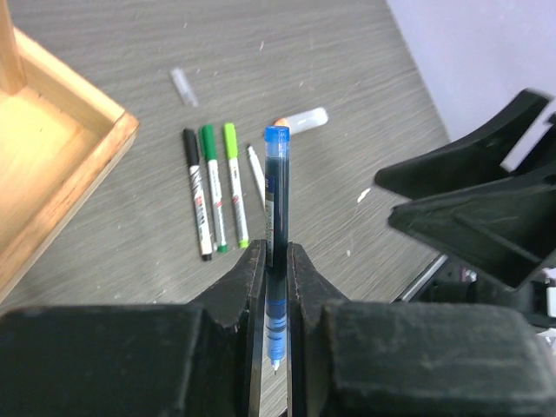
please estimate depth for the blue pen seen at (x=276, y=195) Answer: The blue pen seen at (x=276, y=195) sits about 13.2 centimetres away.
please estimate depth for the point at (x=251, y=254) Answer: The point at (x=251, y=254) sits about 12.4 centimetres away.
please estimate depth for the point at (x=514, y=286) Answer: The point at (x=514, y=286) sits about 19.0 centimetres away.
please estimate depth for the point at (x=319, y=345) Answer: The point at (x=319, y=345) sits about 4.6 centimetres away.
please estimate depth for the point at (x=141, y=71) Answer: The point at (x=141, y=71) sits about 35.6 centimetres away.
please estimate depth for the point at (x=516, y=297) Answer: The point at (x=516, y=297) sits about 39.5 centimetres away.
